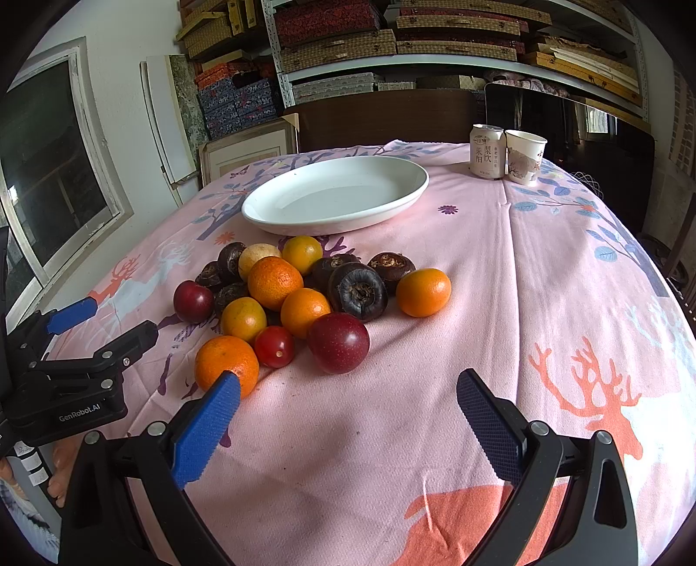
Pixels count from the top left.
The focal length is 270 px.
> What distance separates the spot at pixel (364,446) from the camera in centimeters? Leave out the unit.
13.1
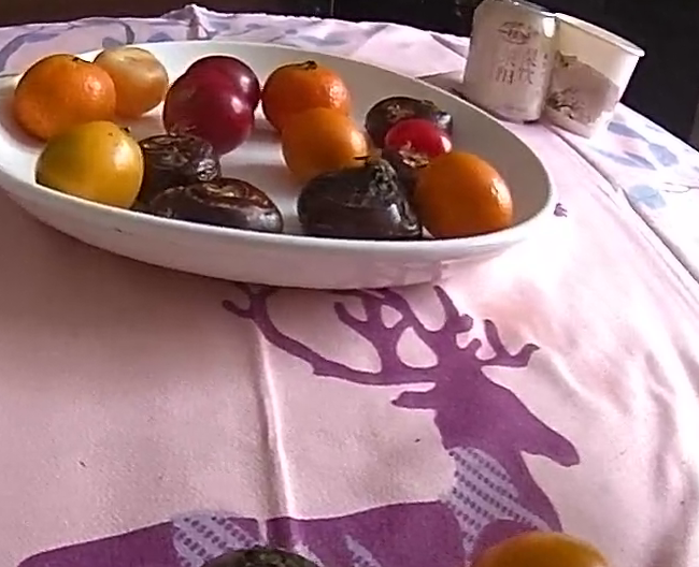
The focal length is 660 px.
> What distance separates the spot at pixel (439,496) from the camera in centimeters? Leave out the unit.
16.9
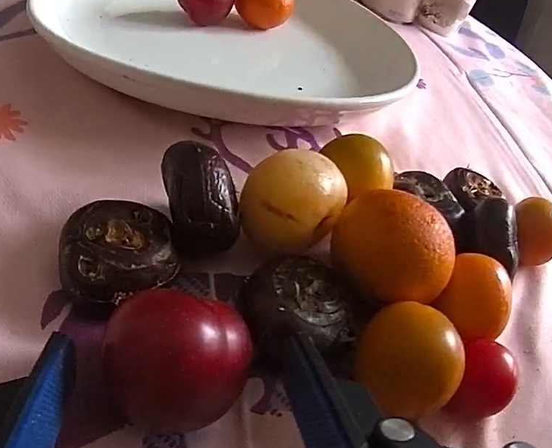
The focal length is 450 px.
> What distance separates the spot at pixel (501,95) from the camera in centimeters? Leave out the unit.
38.8
